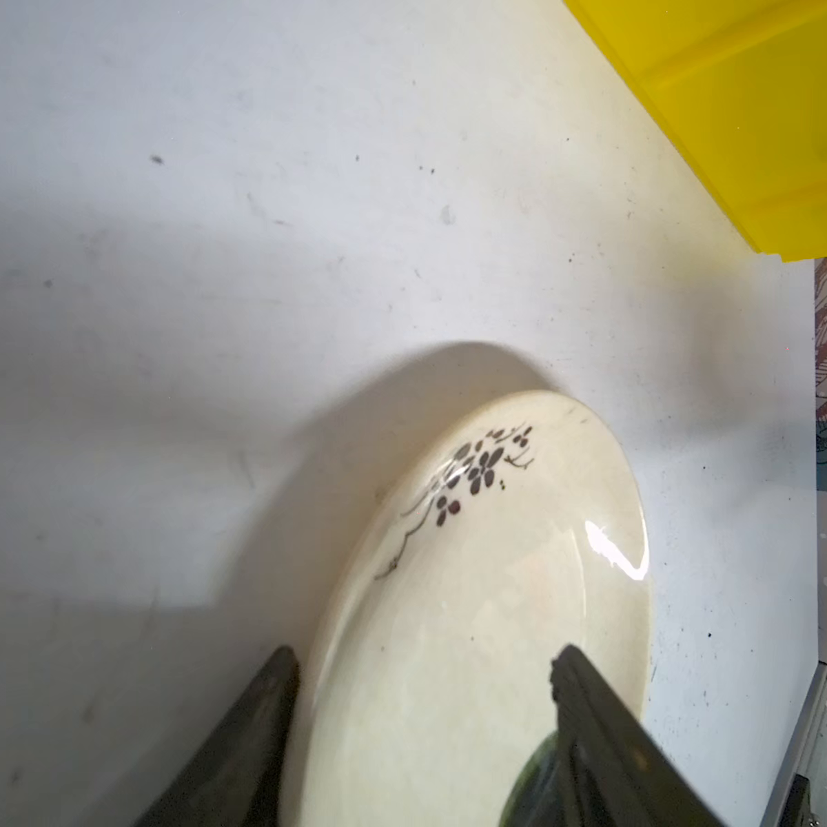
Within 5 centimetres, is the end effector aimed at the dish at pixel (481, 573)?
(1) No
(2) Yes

2

